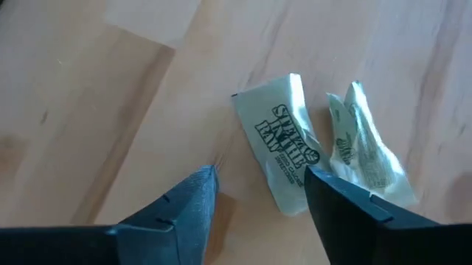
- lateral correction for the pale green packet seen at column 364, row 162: Right.
